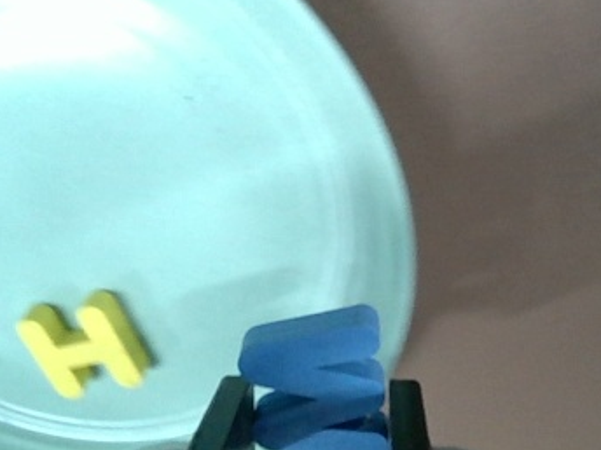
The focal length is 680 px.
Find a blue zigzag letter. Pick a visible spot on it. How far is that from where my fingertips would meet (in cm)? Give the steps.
Where the fingertips would meet: pixel (319, 437), depth ≈ 16.4 cm
Blue zigzag letter: pixel (313, 381), depth ≈ 14.6 cm
Forward = object depth − fingertip depth = 14.6 − 16.4 = -1.8 cm
Right of the fingertips ≈ 0.0 cm
Down from the fingertips ≈ -1.9 cm
Straight-line distance = √(forward² + right² + down²) = √((-1.8)² + 0.0² + (-1.9)²) = 2.6 cm
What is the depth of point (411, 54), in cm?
17.1
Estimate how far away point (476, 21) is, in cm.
16.7
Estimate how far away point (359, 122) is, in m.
0.155
